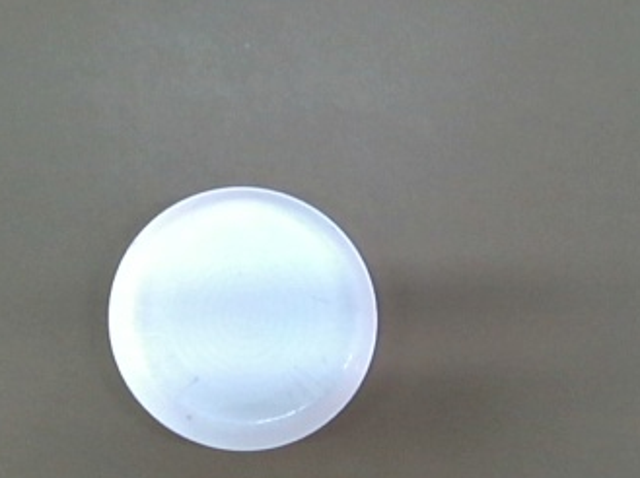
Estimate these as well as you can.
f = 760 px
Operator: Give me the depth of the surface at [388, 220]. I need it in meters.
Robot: About 0.526 m.
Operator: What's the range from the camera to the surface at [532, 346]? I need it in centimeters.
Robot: About 53.5 cm.
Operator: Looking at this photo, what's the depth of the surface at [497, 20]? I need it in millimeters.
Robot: About 516 mm.
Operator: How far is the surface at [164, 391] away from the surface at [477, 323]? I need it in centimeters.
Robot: About 22.6 cm.
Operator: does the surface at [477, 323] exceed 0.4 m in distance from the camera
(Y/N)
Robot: Y.
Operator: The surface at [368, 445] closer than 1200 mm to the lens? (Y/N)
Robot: Y.
